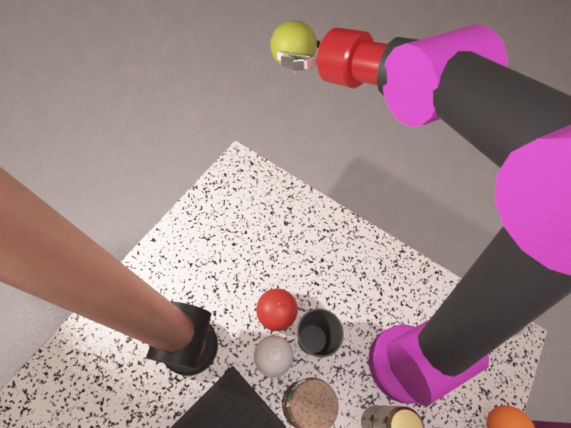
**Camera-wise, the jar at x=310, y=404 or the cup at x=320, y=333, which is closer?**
The jar

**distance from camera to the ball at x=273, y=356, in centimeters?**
59.5cm

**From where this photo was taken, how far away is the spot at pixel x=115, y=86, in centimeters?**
166.5cm

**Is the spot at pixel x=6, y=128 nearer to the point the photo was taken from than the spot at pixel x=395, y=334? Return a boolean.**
False

